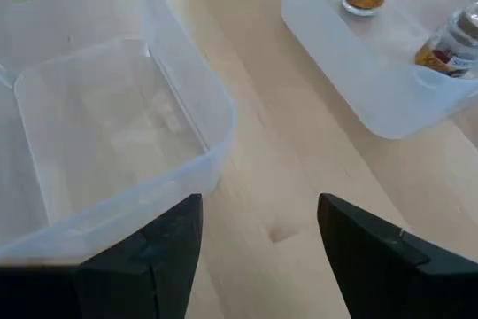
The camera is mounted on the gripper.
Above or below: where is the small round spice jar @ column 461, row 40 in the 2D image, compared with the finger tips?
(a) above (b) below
(a)
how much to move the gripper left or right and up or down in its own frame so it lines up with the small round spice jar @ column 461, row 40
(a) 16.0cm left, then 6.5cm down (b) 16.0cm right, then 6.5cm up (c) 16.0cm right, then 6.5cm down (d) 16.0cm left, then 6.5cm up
(b)
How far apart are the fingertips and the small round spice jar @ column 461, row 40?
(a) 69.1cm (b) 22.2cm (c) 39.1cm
(b)
